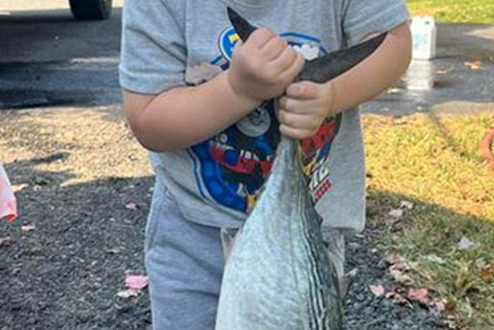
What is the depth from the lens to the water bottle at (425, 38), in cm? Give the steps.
Edges: (423, 15), (423, 61)
True size across the view ≈ 38.5 cm
Size in pixels = 61 - 15 = 46 px
Focal length ≈ 940 px
Depth = focal length · true size / size in pixels = 940 · 38.5 / 46 = 786.7 cm
